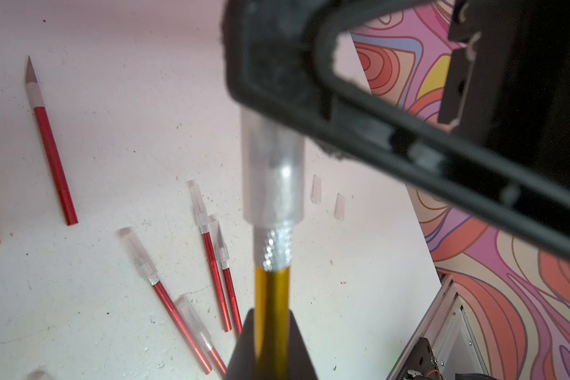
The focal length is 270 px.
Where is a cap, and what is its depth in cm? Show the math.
Position in the image: (133, 245)
Opposite edges: (122, 228), (155, 284)
Apparent span = sqrt((155 - 122)**2 + (284 - 228)**2) = 65 px
Real span ~ 5.4 cm
Depth = focal length * real span / apparent span = 270 * 5.4 / 65 = 22.4 cm
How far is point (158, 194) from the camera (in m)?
0.259
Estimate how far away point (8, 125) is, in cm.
20.3
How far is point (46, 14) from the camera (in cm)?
23.9
